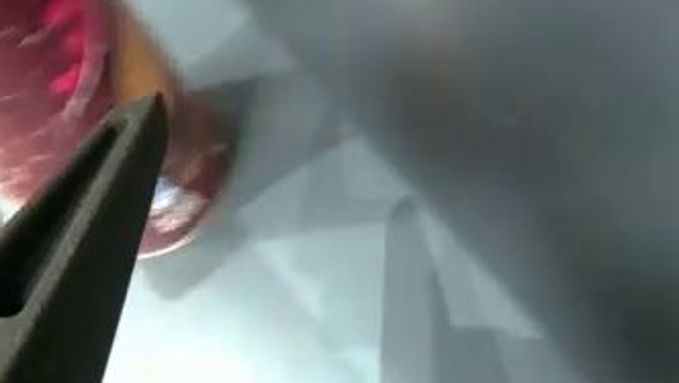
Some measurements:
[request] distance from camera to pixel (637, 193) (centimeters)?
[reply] 25.3 cm
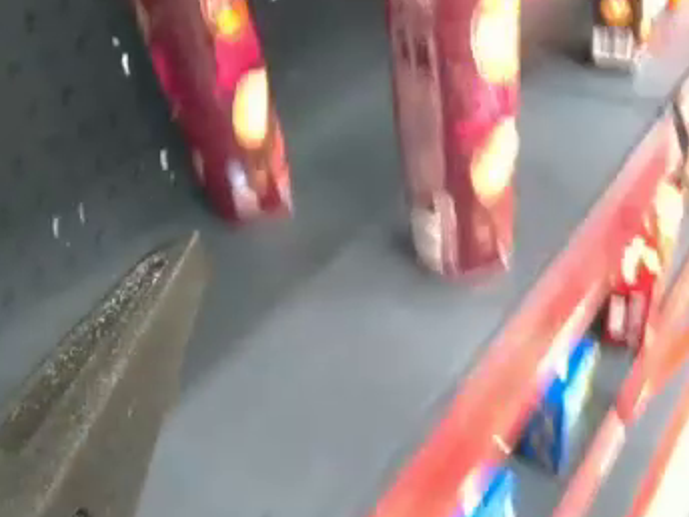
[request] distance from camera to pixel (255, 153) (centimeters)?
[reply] 47.7 cm
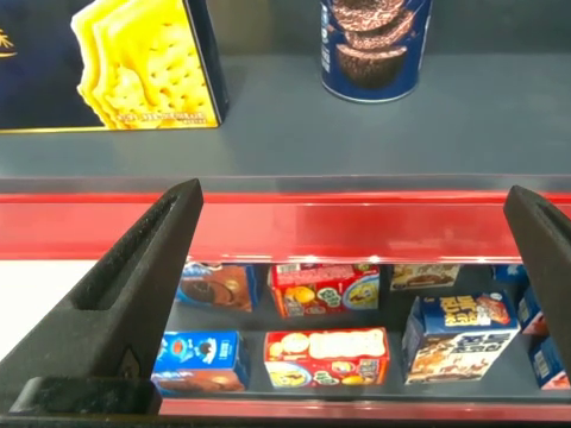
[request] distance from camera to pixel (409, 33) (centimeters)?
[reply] 20.1 cm
